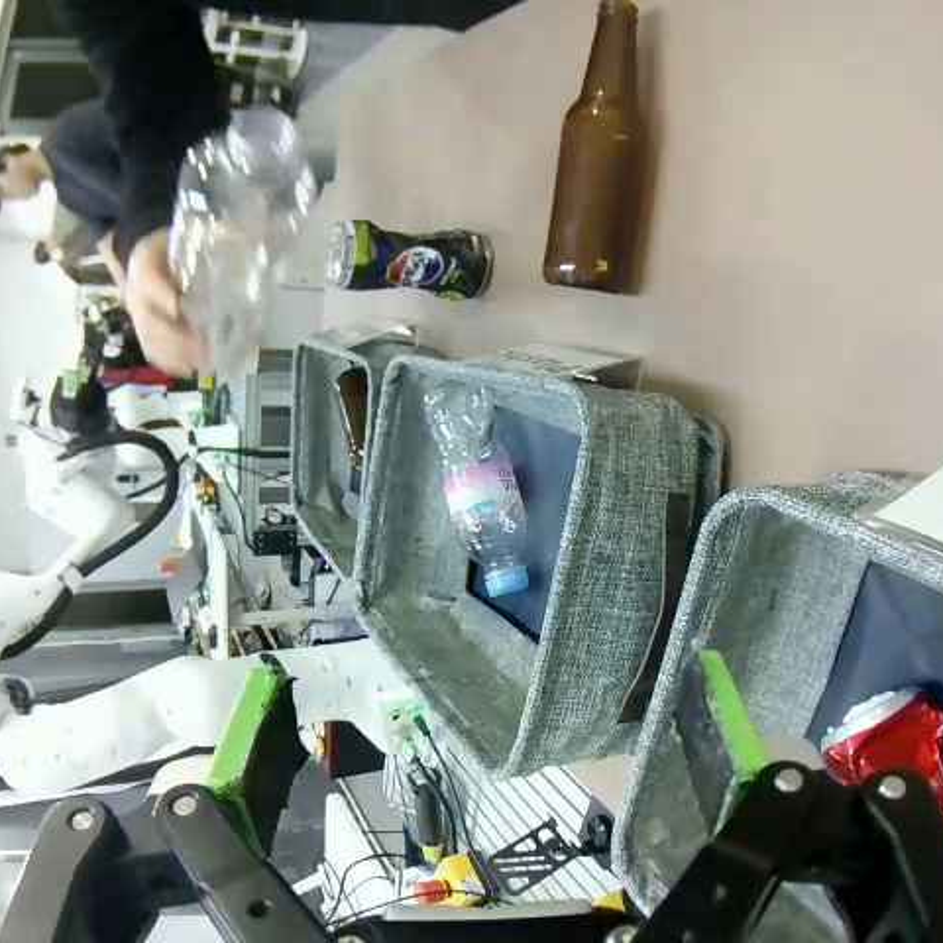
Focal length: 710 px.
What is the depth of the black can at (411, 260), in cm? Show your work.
Physical size ≈ 13.6 cm
Opposite edges: (329, 253), (492, 268)
Size in pixels = √((492 - 329)² + (268 - 253)²) = 164 px
Distance = focal length × physical size / size in pixels = 710 × 13.6 / 164 = 58.9 cm
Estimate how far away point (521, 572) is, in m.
0.53
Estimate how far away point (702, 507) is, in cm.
36.8
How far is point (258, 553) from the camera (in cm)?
244.1
